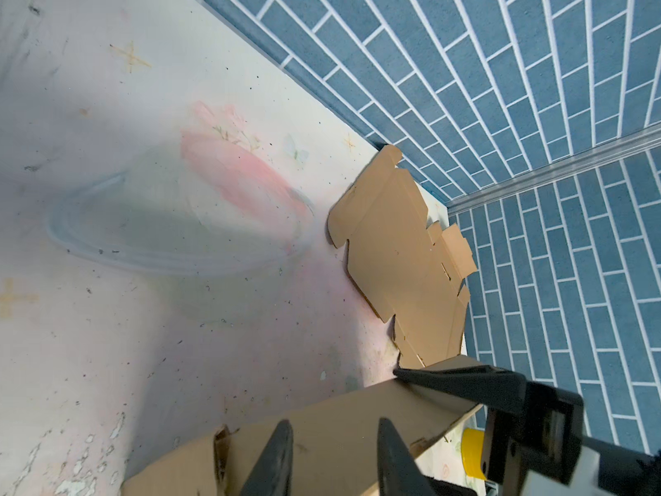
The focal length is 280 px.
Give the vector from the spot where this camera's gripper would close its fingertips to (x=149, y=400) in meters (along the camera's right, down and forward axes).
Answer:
(-0.144, 0.056, 0.125)

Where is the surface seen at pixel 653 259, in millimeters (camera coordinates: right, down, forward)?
(687, 22, 583)

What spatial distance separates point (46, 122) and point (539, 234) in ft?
3.044

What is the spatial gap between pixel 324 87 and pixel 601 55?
0.443 metres

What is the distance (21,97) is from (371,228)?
423mm

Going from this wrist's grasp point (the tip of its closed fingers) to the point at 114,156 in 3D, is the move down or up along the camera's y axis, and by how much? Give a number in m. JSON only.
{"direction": "up", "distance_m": 0.130}

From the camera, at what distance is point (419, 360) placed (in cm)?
52.9

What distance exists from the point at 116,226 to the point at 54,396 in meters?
0.120

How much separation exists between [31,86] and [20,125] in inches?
1.25

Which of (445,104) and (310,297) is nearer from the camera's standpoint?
(310,297)

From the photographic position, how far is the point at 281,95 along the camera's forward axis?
0.415 metres

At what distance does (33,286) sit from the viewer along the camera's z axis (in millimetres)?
188

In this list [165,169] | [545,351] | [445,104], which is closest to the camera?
[165,169]

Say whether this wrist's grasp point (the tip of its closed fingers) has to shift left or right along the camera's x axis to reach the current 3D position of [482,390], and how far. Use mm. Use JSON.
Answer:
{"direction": "right", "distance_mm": 93}

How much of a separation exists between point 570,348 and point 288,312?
2.320 ft

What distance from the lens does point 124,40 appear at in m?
0.275

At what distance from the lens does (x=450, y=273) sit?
2.460ft

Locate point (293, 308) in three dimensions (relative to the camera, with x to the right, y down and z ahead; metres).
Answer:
(-0.046, 0.071, 0.339)

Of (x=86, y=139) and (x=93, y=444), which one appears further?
(x=86, y=139)

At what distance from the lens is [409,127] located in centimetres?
59.4

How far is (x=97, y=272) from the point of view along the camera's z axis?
8.41 inches

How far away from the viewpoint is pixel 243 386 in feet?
0.889

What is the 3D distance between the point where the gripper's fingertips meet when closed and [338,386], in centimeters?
29.8

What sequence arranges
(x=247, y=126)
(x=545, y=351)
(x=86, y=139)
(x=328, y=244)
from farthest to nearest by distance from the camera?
(x=545, y=351) > (x=328, y=244) > (x=247, y=126) > (x=86, y=139)

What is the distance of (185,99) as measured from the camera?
0.304m

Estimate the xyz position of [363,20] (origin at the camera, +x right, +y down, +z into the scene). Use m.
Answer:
(0.045, -0.290, 0.405)

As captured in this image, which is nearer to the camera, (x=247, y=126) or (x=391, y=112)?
(x=247, y=126)
